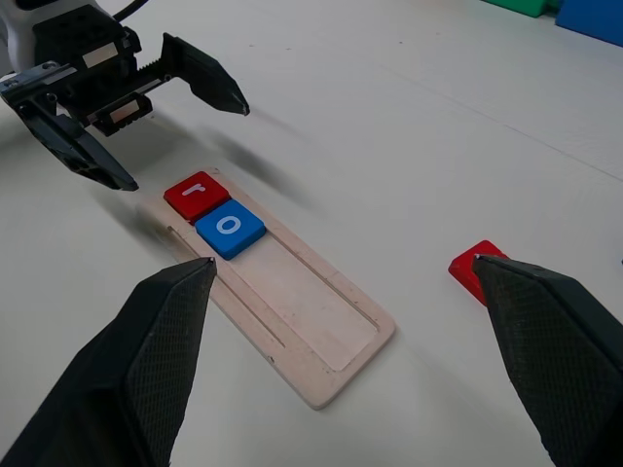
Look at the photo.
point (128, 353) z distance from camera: 6 cm
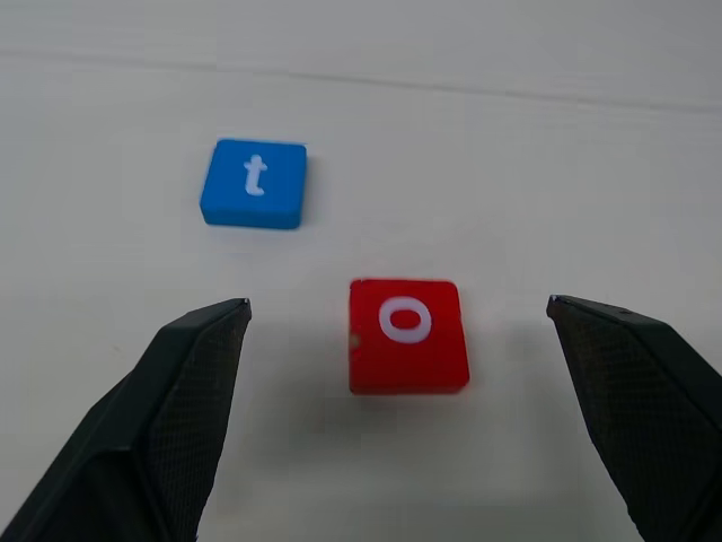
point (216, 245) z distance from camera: 15 cm
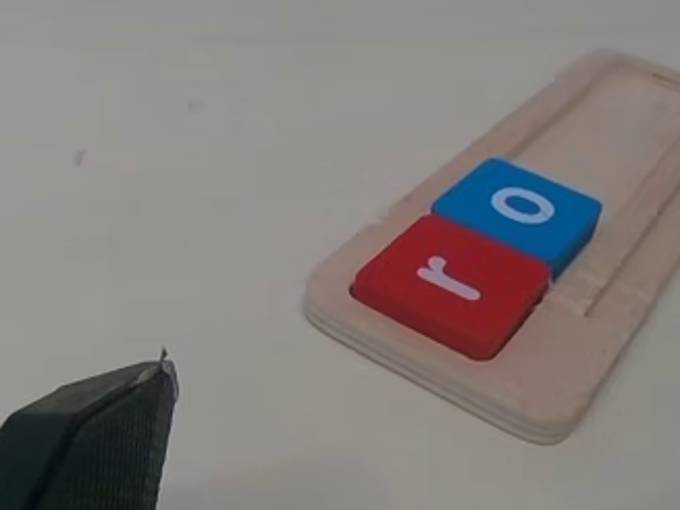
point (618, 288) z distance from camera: 18 cm
